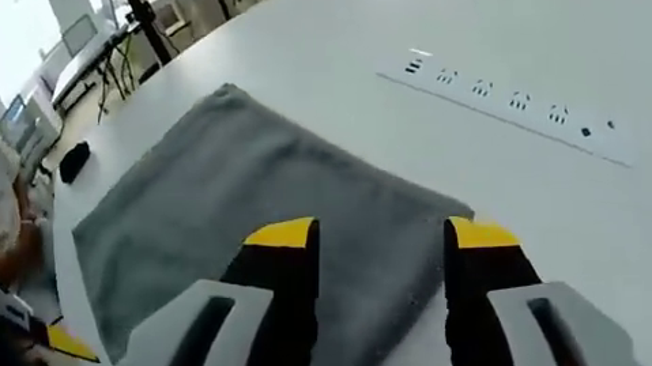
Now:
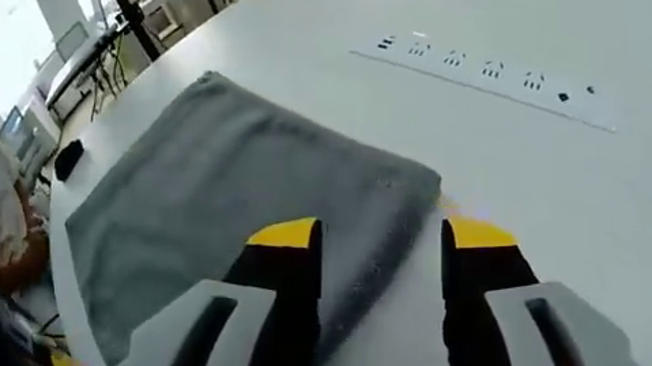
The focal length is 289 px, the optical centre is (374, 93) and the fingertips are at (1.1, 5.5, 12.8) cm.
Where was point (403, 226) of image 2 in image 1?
[432, 264]
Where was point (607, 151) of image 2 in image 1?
[621, 186]
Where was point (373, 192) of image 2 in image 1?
[405, 226]
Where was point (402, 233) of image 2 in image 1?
[432, 268]
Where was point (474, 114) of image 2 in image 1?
[500, 147]
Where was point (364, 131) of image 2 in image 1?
[392, 160]
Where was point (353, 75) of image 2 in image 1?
[378, 99]
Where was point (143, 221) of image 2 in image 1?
[158, 237]
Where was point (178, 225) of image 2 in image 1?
[197, 245]
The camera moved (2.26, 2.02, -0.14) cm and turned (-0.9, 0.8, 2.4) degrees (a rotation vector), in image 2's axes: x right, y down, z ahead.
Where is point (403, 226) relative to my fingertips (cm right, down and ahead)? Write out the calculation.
Match in image 1: (432, 264)
Lens distortion: too large to triangulate
Depth by eye ≈ 16.7 cm
Right of the camera ≈ 1.9 cm
Down from the camera ≈ 8.4 cm
From the fingertips = (right, down, depth) - fingertips = (1.9, 8.4, 16.7) - (1.1, 5.5, 12.8) = (0.8, 2.9, 3.9) cm
Between the fingers? no
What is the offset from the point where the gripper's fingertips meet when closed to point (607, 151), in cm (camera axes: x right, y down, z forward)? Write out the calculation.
Match in image 1: (621, 186)
Lens distortion: too large to triangulate
Depth by eye ≈ 16.6 cm
Right of the camera ≈ 18.2 cm
Down from the camera ≈ 4.6 cm
From the fingertips = (right, down, depth) - fingertips = (18.2, 4.6, 16.6) - (1.1, 5.5, 12.8) = (17.1, -0.9, 3.8) cm
Between the fingers? no
